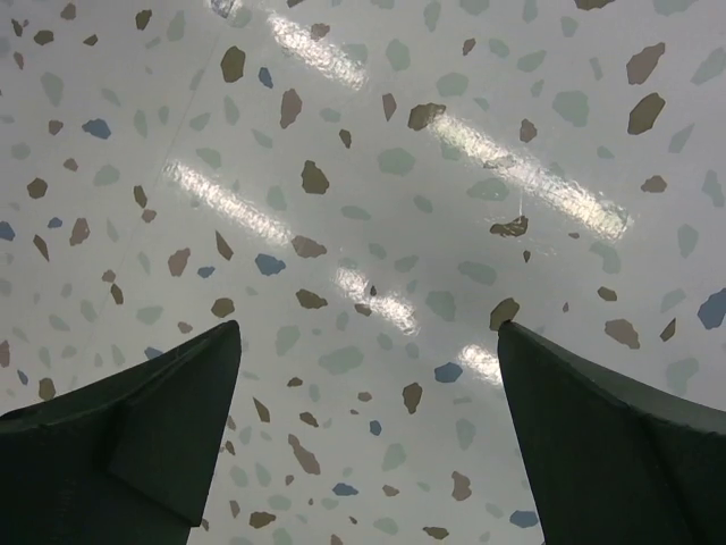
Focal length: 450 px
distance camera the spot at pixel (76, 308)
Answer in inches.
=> Somewhere near 11.6 inches.
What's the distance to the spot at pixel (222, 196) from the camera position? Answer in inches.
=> Roughly 10.3 inches from the viewpoint.
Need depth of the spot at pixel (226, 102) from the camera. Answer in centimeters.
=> Maybe 25.1 centimeters.
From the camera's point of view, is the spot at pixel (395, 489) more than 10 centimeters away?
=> Yes.
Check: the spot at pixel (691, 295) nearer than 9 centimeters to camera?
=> No.
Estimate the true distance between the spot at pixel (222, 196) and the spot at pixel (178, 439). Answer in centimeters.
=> Around 18.6 centimeters.
